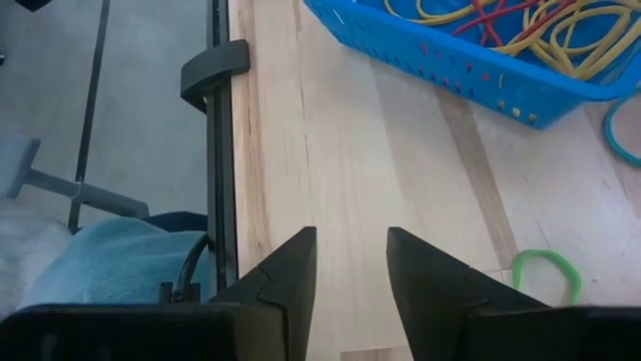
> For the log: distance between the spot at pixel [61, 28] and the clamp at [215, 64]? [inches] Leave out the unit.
105.0
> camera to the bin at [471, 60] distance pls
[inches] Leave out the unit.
4.8
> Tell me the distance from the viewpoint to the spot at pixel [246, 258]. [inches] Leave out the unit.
7.4
